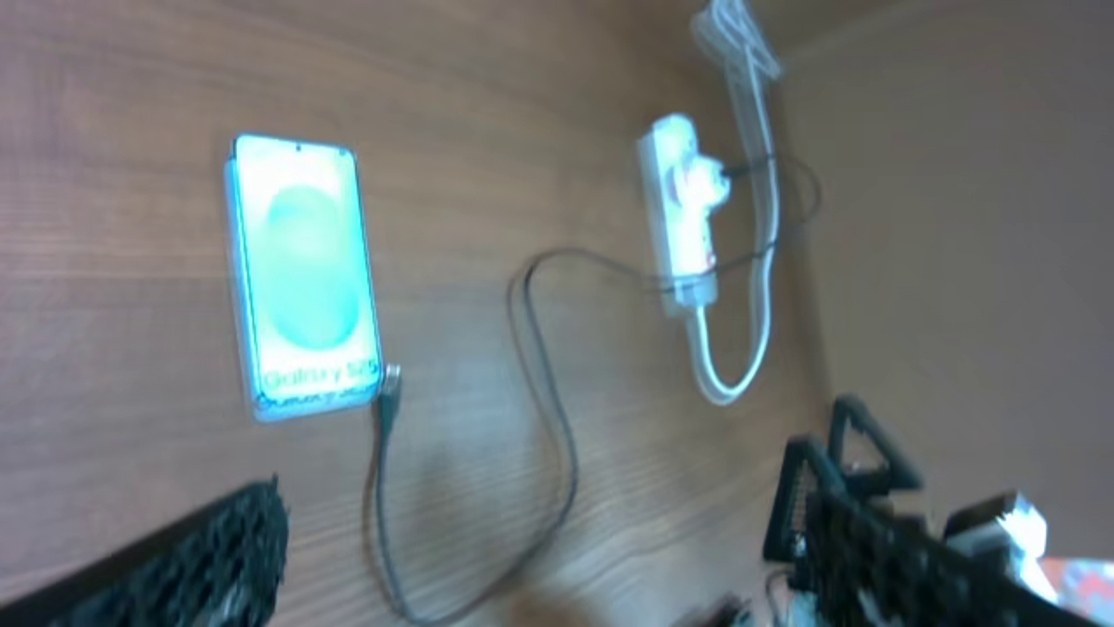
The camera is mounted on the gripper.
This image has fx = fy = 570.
**Question:** Let's figure out how wide the phone located at (303, 296) is.
A: 14.7 centimeters B: 10.4 centimeters C: 7.3 centimeters D: 20.8 centimeters
**Answer:** C

**Question:** Whats the length of the phone located at (303, 296)
A: 25.3 centimeters B: 9.4 centimeters C: 15.4 centimeters
**Answer:** C

**Question:** Estimate how far from the lens the phone located at (303, 296) is.
A: 20.4 centimeters B: 47.8 centimeters C: 31.2 centimeters
**Answer:** C

